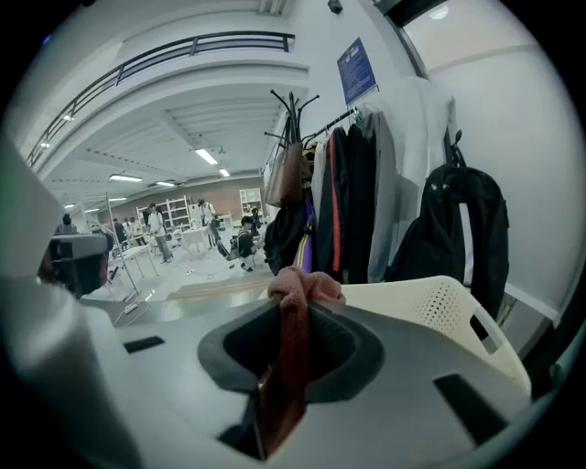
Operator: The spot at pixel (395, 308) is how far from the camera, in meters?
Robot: 0.206 m.
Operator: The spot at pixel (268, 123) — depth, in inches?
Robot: 89.8 in.
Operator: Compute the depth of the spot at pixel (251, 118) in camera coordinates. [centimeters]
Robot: 203.4 cm.
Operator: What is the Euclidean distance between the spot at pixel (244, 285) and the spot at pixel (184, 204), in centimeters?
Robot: 376.1 cm.
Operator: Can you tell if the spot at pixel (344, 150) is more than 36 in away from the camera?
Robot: No.
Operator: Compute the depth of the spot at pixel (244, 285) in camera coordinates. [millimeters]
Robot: 2081 mm.
